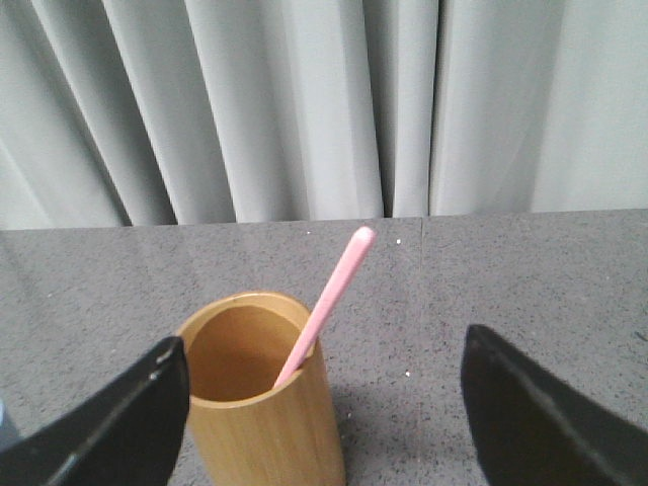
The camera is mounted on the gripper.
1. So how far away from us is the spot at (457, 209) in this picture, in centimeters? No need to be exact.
Roughly 57 centimeters
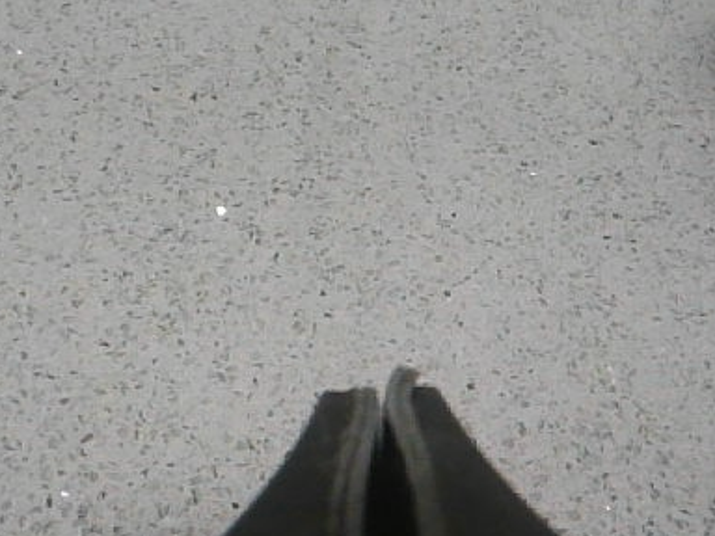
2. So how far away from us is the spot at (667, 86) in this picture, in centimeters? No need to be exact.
Roughly 37 centimeters
